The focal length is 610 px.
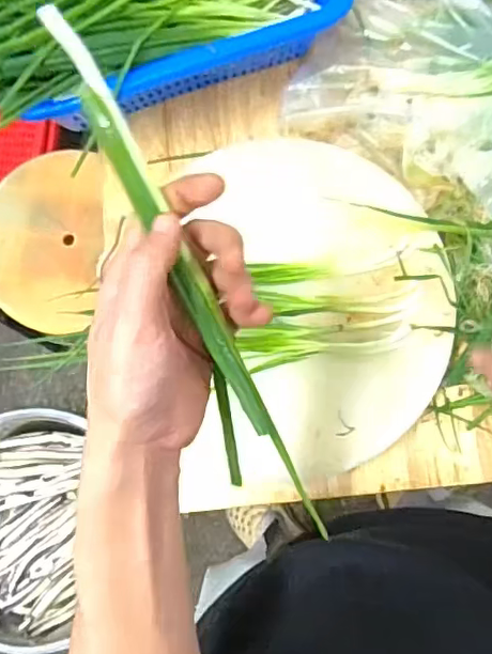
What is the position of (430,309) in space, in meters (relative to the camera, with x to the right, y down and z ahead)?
(0.197, -0.018, 0.639)

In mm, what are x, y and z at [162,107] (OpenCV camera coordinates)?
(-98, -258, 734)

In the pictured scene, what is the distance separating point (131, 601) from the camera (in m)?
0.32

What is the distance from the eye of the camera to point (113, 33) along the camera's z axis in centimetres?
59.6

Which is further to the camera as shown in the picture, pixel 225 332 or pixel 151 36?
pixel 151 36

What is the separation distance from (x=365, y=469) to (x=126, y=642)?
15.53 inches

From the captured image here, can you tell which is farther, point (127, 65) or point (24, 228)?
point (24, 228)

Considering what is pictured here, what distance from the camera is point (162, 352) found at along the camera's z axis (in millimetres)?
295

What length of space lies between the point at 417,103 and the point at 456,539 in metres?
0.45

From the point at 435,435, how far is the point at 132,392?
0.46 metres

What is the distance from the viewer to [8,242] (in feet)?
3.45

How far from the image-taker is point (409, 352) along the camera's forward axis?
2.039 feet

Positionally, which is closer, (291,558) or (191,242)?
(191,242)

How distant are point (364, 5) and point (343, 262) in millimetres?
298

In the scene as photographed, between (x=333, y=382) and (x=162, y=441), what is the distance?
33.4cm

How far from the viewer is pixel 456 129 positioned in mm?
641

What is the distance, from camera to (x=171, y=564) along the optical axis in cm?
33.8

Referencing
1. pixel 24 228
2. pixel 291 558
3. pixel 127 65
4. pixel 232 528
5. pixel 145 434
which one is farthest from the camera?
pixel 232 528

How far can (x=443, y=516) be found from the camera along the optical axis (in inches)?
20.63

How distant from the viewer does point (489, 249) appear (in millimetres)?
641

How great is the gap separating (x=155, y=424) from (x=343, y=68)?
1.710 feet

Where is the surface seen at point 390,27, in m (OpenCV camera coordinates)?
(0.163, -0.334, 0.685)

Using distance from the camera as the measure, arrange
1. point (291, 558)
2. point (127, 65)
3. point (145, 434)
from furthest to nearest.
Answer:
point (127, 65)
point (291, 558)
point (145, 434)
